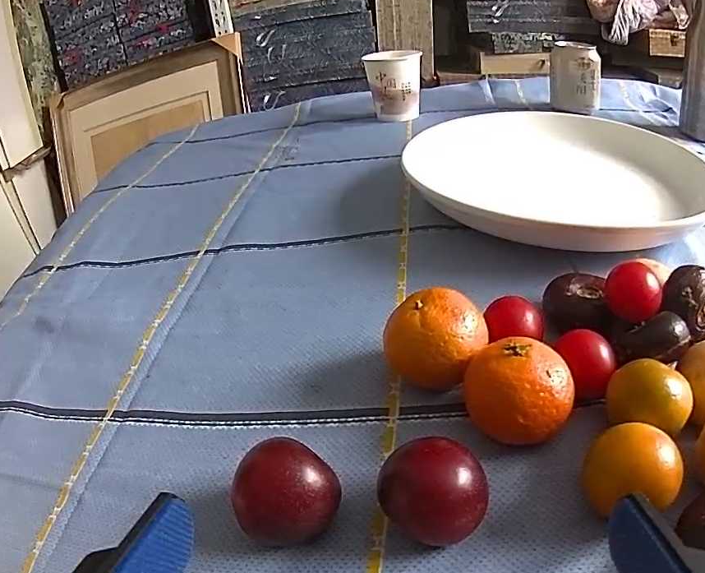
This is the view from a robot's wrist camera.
1. whether point (367, 378) is farther from the viewer than point (329, 62)
no
2. the depth at point (441, 158)? Use centimetres. A rough figure will do.
~41 cm
3. How far back from the lens is point (501, 466)? Use centimetres. A rough figure will do.
~19 cm
4. How far does the camera sit from point (375, 106)? Use centimetres. A rough figure will do.
~60 cm
5. Given 62 cm, is point (628, 252) nearer the camera than that?
yes
